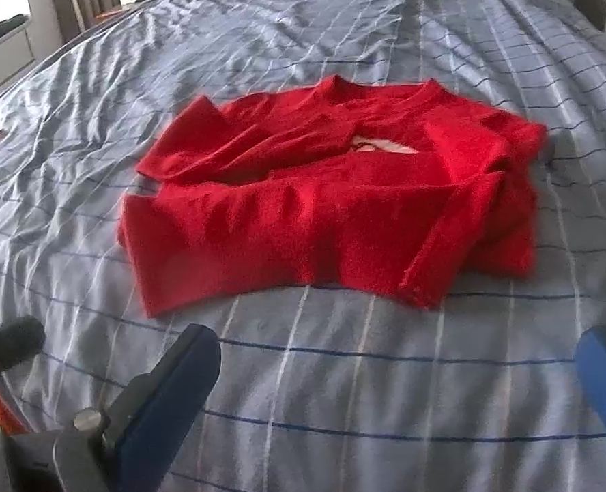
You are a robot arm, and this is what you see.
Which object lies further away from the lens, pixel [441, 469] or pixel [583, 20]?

Pixel [583, 20]

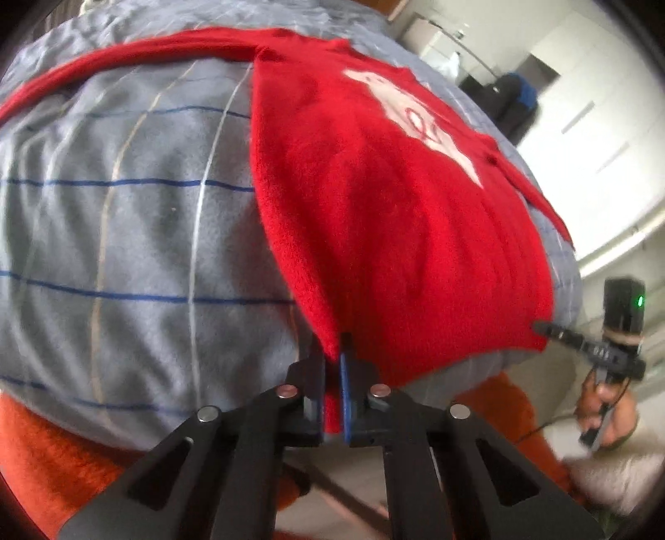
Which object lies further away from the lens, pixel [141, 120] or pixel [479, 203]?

Pixel [479, 203]

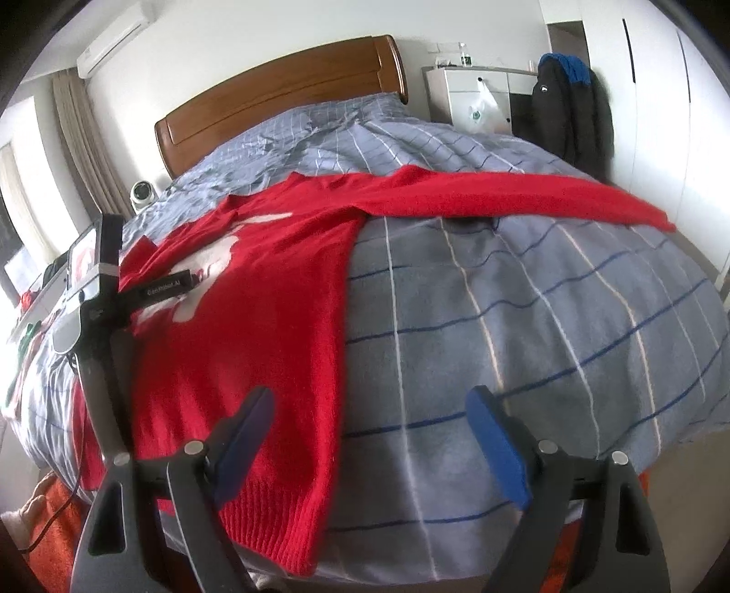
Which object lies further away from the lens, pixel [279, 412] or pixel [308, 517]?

Pixel [279, 412]

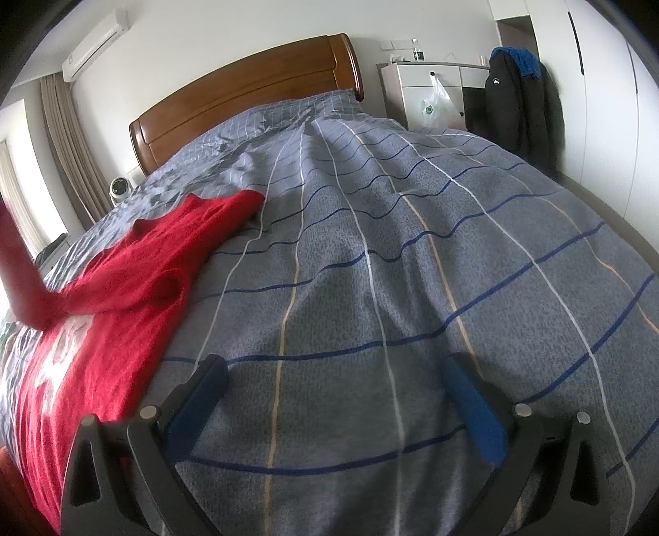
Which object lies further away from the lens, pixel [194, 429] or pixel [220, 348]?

Pixel [220, 348]

